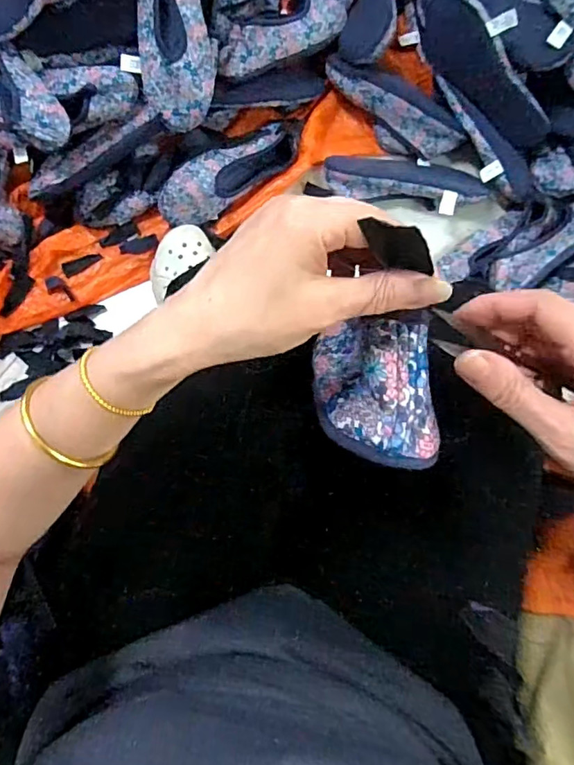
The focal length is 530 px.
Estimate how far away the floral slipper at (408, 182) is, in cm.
87.4
